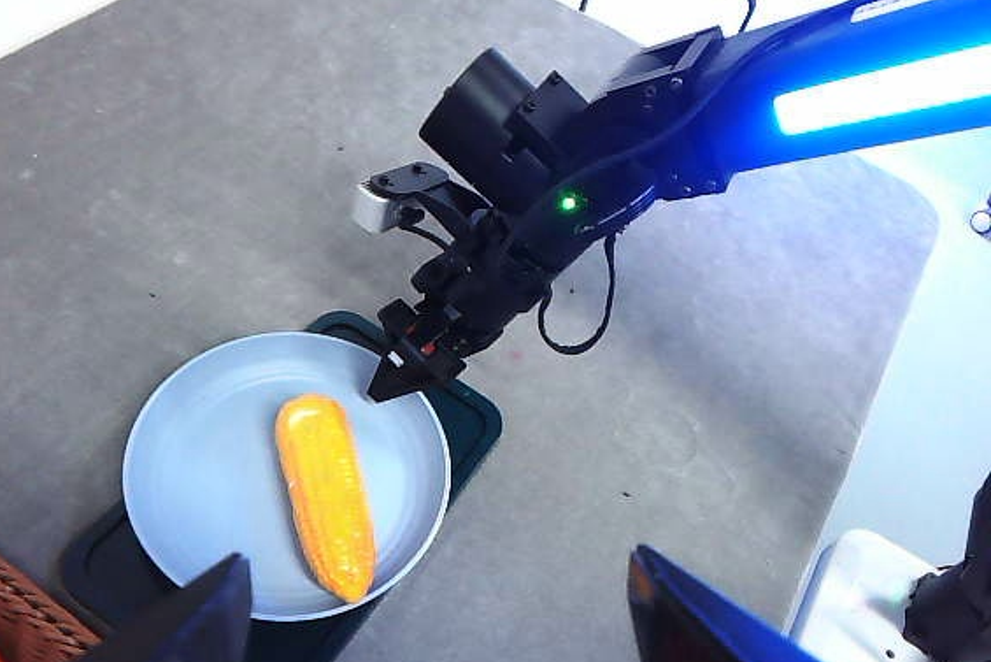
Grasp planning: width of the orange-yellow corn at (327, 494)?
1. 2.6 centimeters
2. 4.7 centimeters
2
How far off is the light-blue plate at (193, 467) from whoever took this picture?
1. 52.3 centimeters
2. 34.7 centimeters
1
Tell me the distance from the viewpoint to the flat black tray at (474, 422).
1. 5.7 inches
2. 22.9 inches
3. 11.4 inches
2
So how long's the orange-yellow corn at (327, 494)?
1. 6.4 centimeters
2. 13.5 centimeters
2
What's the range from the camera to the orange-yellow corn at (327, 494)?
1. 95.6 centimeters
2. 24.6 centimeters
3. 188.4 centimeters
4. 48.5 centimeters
4
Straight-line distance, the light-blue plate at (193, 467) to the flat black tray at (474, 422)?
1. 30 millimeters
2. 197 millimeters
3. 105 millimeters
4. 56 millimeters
2
